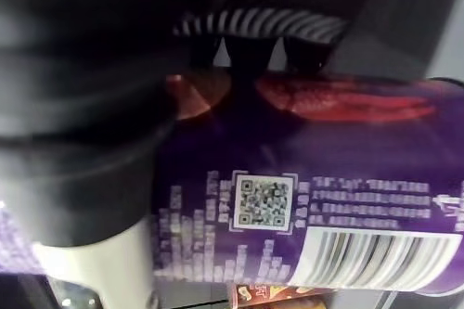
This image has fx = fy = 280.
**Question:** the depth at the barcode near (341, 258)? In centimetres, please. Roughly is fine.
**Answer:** 8 centimetres.

